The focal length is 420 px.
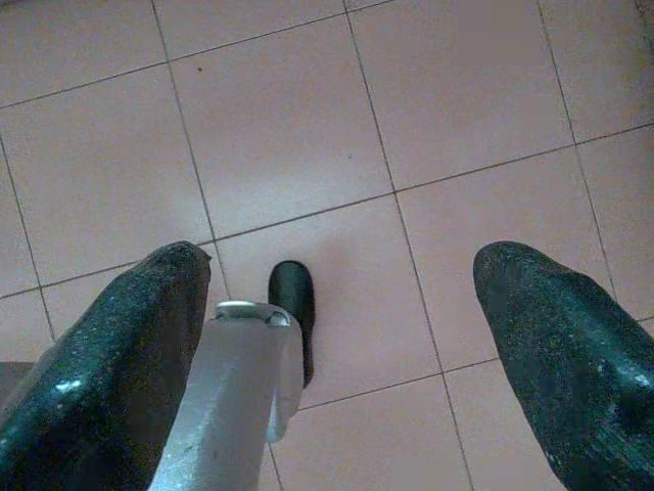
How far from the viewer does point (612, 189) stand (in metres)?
0.649

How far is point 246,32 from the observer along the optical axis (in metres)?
0.660

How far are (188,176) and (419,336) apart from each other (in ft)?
1.477

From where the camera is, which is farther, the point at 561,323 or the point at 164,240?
the point at 164,240

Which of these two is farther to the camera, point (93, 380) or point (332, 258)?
point (332, 258)

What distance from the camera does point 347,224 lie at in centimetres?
65.9

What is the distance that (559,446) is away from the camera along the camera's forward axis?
0.068 metres

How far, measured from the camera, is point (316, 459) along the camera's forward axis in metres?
0.661

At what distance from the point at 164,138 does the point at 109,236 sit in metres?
0.181

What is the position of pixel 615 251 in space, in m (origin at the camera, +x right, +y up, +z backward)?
(0.466, -0.020, -0.649)

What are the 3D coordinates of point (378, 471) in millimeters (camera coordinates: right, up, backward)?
(89, -374, -659)

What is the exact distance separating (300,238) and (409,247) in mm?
173

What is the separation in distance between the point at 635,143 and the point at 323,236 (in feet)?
1.696

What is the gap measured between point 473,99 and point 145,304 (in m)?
0.687

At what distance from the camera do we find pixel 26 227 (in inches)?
26.44

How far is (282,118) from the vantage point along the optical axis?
65.9 cm

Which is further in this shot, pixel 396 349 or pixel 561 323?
pixel 396 349

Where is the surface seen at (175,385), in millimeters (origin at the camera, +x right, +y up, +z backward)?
(-28, -28, -78)

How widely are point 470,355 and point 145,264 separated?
26.04 inches

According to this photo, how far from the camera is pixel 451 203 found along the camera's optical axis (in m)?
0.655

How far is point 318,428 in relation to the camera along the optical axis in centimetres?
66.2
